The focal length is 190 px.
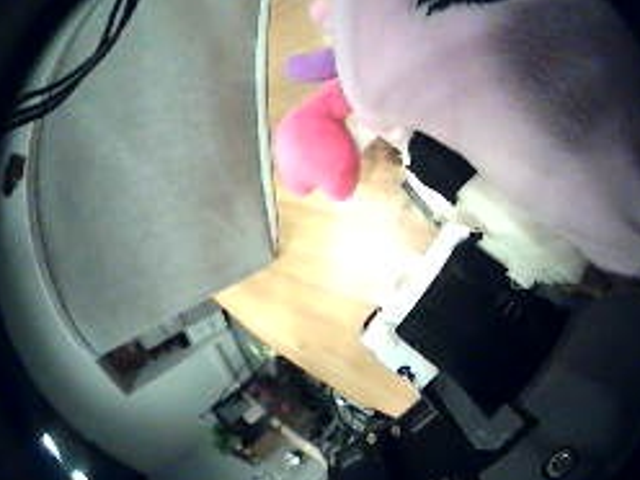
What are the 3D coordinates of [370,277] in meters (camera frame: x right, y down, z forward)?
(0.031, 0.023, 0.115)

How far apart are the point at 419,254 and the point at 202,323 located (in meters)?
3.590

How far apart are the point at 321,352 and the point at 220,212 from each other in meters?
0.162

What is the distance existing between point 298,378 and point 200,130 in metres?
2.594

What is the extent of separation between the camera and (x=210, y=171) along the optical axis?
0.107 m

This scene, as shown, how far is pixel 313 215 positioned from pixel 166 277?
100 mm

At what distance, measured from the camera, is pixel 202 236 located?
0.111 metres

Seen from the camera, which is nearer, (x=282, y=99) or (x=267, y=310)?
(x=282, y=99)

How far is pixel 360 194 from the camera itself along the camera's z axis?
10.2cm

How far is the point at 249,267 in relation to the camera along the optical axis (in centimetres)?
14.2

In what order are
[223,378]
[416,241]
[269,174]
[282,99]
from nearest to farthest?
[416,241]
[282,99]
[269,174]
[223,378]

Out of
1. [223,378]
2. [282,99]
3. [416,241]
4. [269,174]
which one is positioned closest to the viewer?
[416,241]

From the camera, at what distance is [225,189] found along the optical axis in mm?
117

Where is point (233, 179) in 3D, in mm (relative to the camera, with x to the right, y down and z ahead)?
(-57, -39, 119)

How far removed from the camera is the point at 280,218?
15.0 cm

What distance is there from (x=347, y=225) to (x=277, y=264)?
87 millimetres

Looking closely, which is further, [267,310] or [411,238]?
[267,310]

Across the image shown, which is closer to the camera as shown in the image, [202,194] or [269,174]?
[202,194]

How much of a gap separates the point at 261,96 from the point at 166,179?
0.087 metres

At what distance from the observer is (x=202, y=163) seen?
101 mm

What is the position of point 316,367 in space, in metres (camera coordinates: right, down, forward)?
(-0.007, 0.153, 0.206)

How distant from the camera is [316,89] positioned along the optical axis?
9.4cm

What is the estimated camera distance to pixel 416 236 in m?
0.089
